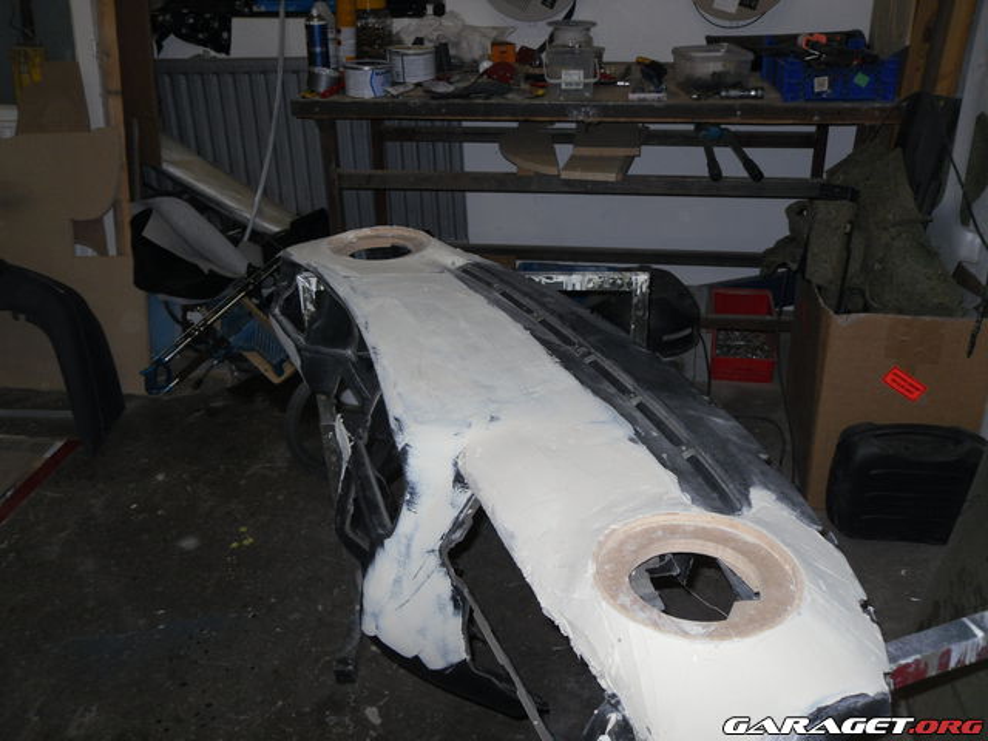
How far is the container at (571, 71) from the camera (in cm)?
281.7
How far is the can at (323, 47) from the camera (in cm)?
296.4
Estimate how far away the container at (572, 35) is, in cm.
277.4
